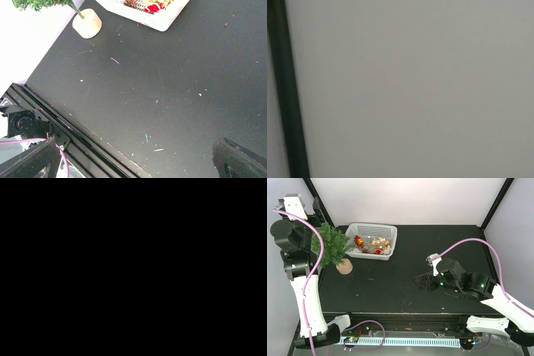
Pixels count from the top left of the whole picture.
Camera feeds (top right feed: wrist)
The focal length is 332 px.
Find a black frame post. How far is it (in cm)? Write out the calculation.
Pixel: (290, 120)
Endpoints: (281, 121), (301, 118)
Size in the image = √((301 − 281)² + (121 − 118)²) = 20 px
Real size ≈ 3.4 cm
Distance = focal length × real size ÷ size in the image = 332 × 3.4 ÷ 20 = 56.4 cm
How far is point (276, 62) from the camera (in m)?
0.547
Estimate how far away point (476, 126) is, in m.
0.537
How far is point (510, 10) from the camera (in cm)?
48.7
